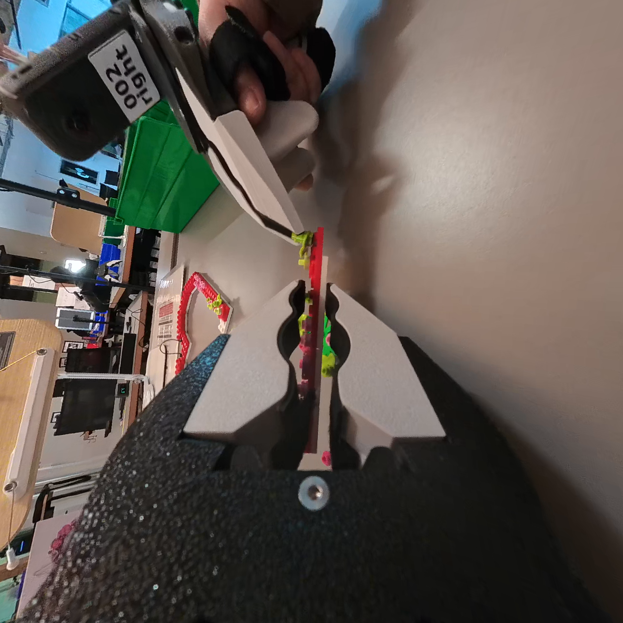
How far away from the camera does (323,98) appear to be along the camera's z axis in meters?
0.20

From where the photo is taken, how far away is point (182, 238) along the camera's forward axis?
1.621ft

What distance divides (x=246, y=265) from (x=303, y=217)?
0.10 m

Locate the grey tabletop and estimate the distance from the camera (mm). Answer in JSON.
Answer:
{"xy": [489, 202], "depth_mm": 108}

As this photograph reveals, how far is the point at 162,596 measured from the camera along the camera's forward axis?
0.04 m

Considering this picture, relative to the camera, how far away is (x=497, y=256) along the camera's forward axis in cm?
10.3

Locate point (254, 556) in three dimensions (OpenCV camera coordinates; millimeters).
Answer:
(-9, 39, 42)

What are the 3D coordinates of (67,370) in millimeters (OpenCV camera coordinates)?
(-2460, 589, 2630)

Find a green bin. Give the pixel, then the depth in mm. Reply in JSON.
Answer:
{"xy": [162, 178], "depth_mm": 345}

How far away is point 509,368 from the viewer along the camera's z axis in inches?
3.78

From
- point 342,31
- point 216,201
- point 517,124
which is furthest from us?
point 216,201

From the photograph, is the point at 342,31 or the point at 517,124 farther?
the point at 342,31

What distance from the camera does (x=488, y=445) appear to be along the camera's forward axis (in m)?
0.06

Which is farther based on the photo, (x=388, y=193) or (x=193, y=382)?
(x=388, y=193)

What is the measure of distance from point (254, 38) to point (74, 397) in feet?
9.93

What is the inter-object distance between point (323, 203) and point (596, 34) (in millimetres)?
135

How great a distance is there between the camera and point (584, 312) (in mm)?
83

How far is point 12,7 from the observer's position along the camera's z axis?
4372mm

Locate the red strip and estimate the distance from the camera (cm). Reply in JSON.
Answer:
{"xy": [317, 269], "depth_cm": 13.7}

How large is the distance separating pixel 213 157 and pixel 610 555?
0.25 m
